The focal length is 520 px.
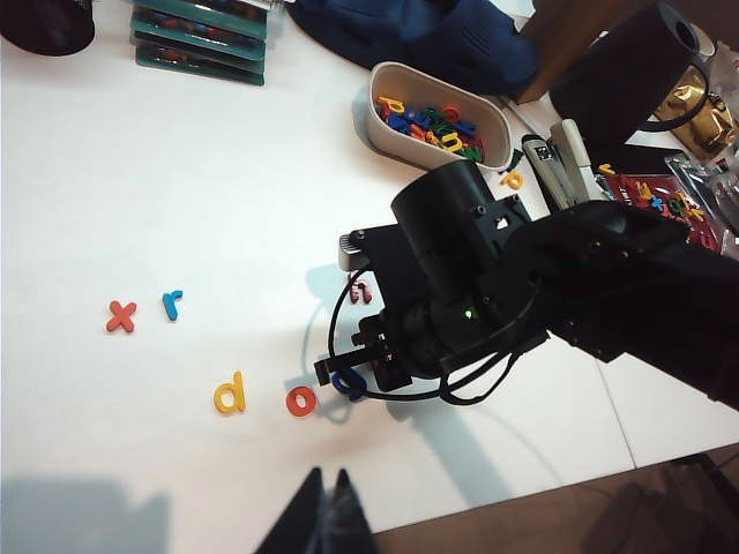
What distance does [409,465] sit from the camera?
0.459 m

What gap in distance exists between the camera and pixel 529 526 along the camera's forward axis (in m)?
1.285

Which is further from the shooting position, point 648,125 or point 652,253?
point 648,125

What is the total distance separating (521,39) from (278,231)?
1.408 feet

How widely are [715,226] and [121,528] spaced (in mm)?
871

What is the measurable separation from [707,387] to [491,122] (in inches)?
20.16

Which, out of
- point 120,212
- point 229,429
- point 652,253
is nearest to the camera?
point 652,253

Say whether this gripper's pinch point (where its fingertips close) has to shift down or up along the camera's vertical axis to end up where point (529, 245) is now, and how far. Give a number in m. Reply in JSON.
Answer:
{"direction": "up", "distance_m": 0.054}

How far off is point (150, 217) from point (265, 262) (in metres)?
0.106

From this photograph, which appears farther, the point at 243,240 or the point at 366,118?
the point at 366,118

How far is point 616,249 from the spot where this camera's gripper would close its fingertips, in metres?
0.183

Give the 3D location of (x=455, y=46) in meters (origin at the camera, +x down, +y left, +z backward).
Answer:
(-0.276, -0.090, -0.625)

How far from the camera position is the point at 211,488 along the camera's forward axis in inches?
15.37

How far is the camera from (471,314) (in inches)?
11.80

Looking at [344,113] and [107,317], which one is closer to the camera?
[107,317]

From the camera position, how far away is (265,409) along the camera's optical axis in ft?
1.415

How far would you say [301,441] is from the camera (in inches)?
16.98

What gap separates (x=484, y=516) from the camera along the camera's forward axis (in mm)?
1254

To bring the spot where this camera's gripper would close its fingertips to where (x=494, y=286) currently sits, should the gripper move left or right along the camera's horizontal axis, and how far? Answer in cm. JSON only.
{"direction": "right", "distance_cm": 6.9}

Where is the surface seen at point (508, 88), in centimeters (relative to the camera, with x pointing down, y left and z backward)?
(-24.4, -16.5, -67.4)

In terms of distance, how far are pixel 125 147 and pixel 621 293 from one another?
1.455 ft

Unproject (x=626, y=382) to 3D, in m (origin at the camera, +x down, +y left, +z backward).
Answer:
(0.120, -0.284, -0.607)

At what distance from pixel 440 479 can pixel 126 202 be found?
0.369 m

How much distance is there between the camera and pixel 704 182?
0.870 metres

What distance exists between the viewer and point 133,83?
519 millimetres

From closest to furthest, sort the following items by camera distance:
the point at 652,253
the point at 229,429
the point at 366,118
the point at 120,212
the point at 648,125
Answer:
the point at 652,253, the point at 229,429, the point at 120,212, the point at 366,118, the point at 648,125

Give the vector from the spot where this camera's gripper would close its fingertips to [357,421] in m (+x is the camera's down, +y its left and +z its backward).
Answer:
(0.087, 0.010, -0.362)
